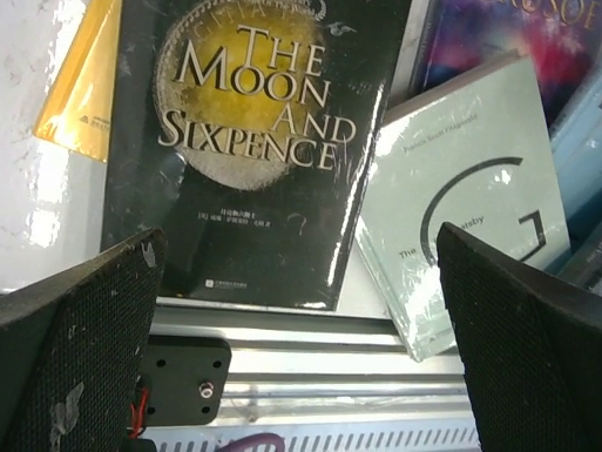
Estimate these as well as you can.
> Give a pixel on a yellow book, and its distance along the optical axis in metres.
(86,75), 0.252 m
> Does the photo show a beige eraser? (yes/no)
no
